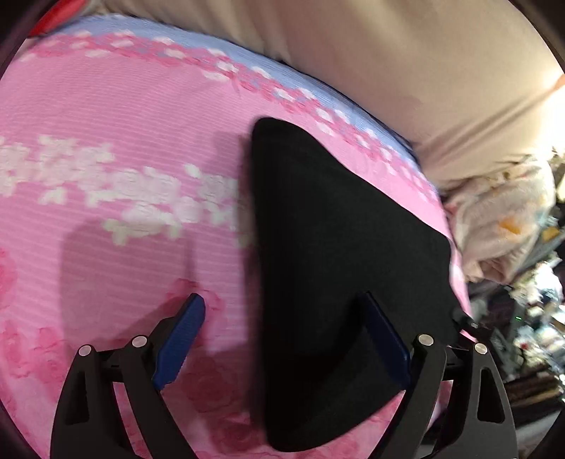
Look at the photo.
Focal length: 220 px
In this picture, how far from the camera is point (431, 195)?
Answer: About 57.4 centimetres
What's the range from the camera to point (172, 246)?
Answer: About 11.8 centimetres
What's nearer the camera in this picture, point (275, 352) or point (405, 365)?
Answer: Point (405, 365)
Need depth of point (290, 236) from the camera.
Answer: About 14.2 centimetres
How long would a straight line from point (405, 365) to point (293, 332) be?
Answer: About 6.6 centimetres
